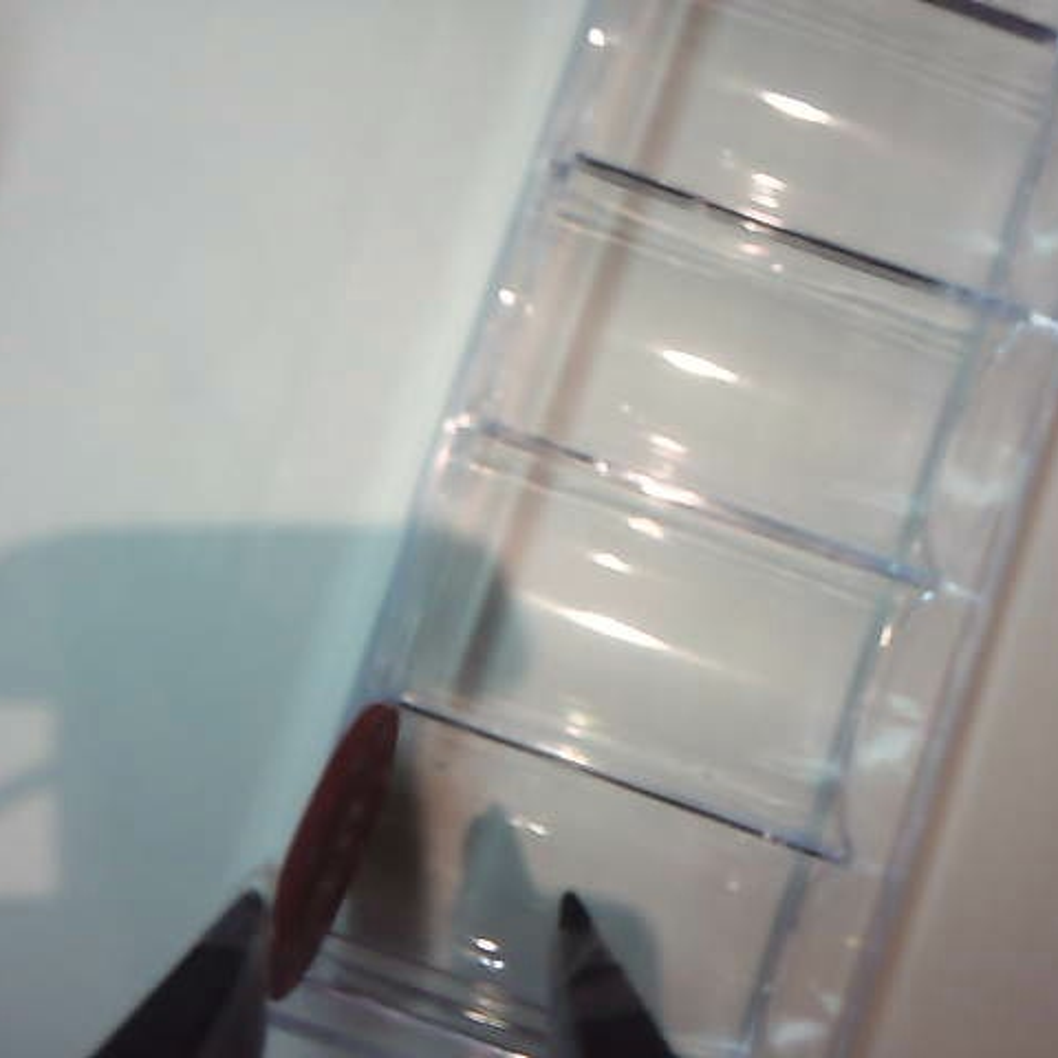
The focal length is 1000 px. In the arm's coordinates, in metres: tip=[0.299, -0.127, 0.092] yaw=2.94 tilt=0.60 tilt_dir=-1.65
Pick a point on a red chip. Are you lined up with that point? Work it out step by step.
Red chip: at (338, 821)
Spot straight below the gripper: (474, 814)
Error right in the image: about -0.013 m
Error up in the image: about 0.004 m
Image right, in the arm's axes = (cos(yaw), sin(yaw)) = (cos(2.94), sin(2.94)) = (-0.980, 0.200)
Image up, in the arm's axes = (-sin(yaw), cos(yaw)) = (-0.200, -0.980)
Move = error right * image right + error up * image up = -0.013 * (-0.980, 0.200) + 0.004 * (-0.200, -0.980) = (0.012, -0.007) m
Target = tip + move = (0.299, -0.127) + (0.012, -0.007) = (0.311, -0.134) m
Length of the move = sqrt(0.012^2 + (-0.007)^2) = 0.014 m
Lined up (within 0.02 m)? 0.014 < 0.02, so yes
